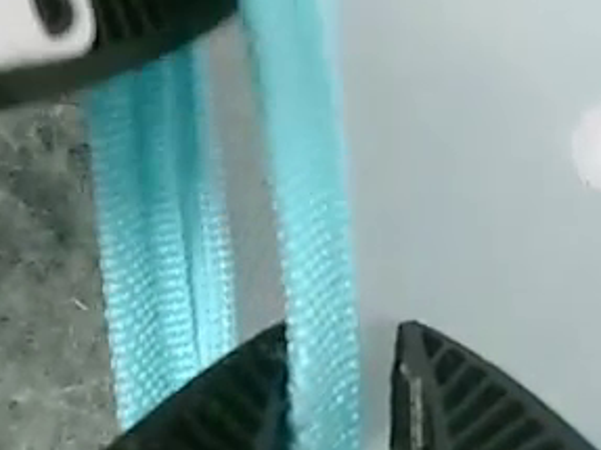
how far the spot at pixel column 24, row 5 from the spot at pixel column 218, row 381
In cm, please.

approx. 4.8 cm

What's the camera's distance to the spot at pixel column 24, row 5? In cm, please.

approx. 8.5 cm

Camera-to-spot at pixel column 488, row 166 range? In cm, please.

approx. 19.7 cm

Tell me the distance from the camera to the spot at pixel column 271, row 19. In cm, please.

approx. 11.0 cm

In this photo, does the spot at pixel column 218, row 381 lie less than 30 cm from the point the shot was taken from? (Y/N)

Y

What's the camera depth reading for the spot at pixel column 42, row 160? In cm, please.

approx. 21.5 cm

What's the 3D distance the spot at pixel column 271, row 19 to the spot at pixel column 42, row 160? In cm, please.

approx. 11.7 cm

